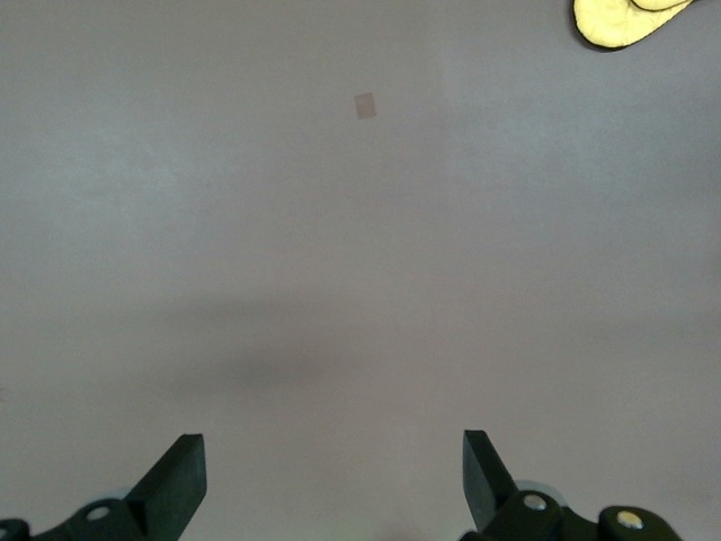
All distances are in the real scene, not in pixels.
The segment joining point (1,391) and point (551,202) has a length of 836mm.
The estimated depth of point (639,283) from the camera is 564mm.
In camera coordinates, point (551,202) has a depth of 556mm.
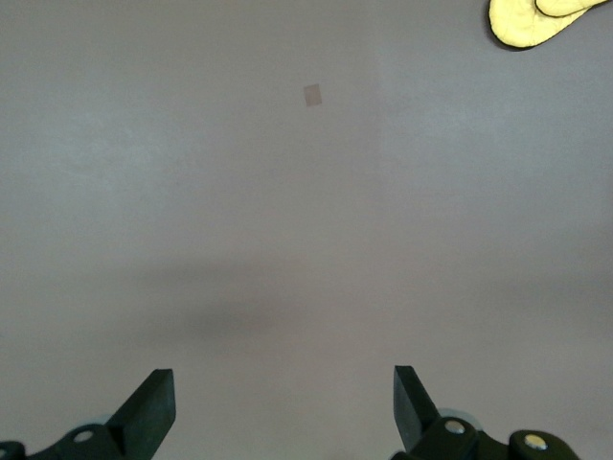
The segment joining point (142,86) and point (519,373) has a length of 748mm.
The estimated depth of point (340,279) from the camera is 589mm.
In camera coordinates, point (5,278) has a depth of 630mm.
